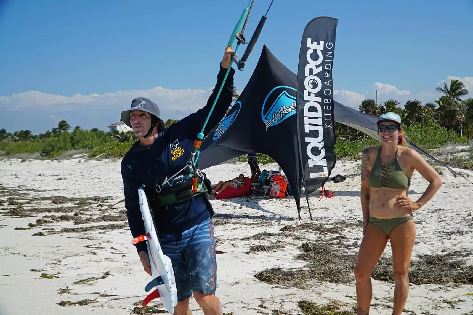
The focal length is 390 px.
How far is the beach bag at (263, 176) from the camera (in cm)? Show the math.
Edge pixels: (266, 170), (260, 183)
Actual size: about 36.6 cm
Size in pixels = sqrt((266 - 260)^2 + (183 - 170)^2) = 14 px
Distance = focal length * actual size / size in pixels = 390 * 36.6 / 14 = 1019.6 cm
